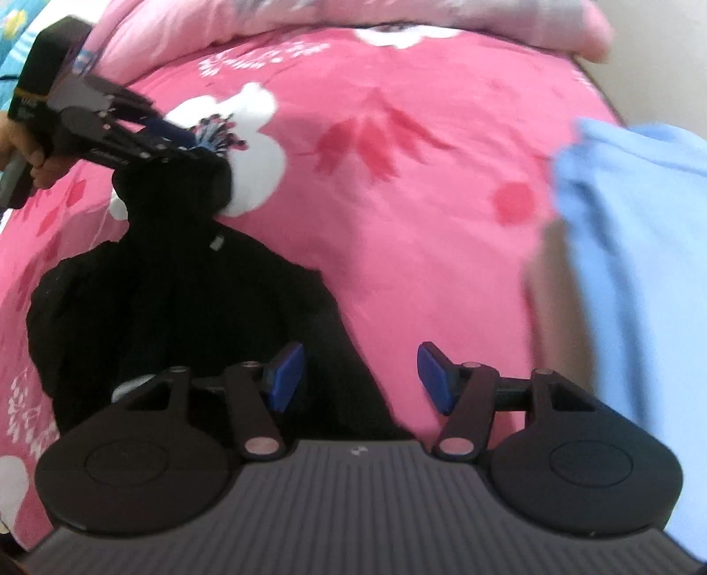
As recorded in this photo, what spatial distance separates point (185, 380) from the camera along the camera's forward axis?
78 mm

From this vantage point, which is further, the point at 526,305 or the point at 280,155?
the point at 280,155

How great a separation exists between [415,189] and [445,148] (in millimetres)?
62

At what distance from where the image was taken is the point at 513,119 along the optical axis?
31.5cm

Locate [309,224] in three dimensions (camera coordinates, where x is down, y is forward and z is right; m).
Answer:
(-0.038, 0.273, -0.042)

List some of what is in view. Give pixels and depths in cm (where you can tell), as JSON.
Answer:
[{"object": "black garment", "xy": [185, 301]}, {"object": "blue cloth", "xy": [632, 265]}, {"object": "pink flowered bedspread", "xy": [397, 220], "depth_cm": 26.9}]

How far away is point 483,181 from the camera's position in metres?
0.28

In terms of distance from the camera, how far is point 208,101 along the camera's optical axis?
36.2 centimetres

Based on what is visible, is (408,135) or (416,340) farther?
(408,135)

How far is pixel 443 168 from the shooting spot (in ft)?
0.94

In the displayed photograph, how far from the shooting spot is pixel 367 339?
0.23 metres

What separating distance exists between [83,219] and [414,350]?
42.3cm

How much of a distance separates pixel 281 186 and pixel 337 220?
67mm

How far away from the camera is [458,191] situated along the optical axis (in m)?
0.28

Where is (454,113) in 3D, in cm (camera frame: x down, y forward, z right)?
(-17.3, 32.0, 10.6)

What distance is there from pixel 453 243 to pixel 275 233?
0.15 metres

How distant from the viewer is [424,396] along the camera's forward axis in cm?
21.5

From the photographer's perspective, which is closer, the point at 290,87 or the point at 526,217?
the point at 526,217
